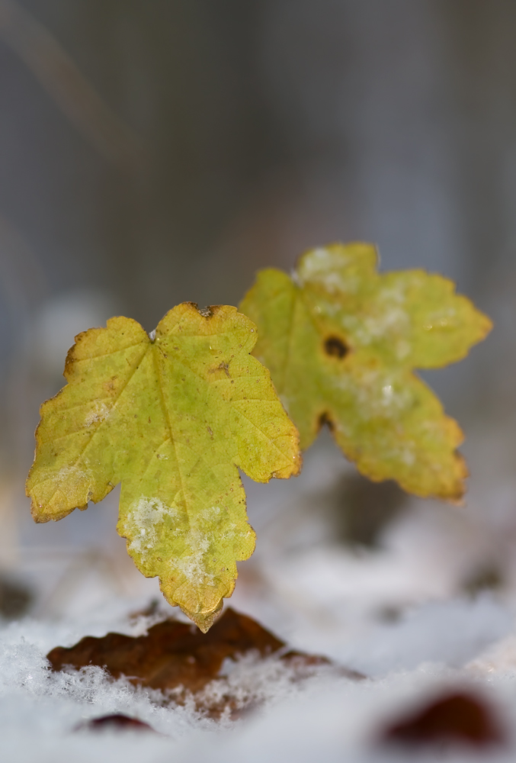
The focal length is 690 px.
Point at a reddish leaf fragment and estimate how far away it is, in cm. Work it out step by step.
Pixel: (171, 651)
Endpoints: (52, 664), (280, 642)
Span in the image = √((280 - 52)² + (664 - 642)²) = 229 px
Actual span ≈ 4.6 cm
Depth = focal length × actual span / span in the image = 690 × 4.6 / 229 = 13.9 cm
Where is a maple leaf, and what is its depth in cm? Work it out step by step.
Pixel: (166, 444)
Endpoints: (134, 320), (203, 629)
Span in the image = √((203 - 134)² + (629 - 320)²) = 317 px
Actual span ≈ 6.0 cm
Depth = focal length × actual span / span in the image = 690 × 6.0 / 317 = 13.1 cm
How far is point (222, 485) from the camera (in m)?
0.129
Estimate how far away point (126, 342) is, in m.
0.135
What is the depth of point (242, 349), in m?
0.131
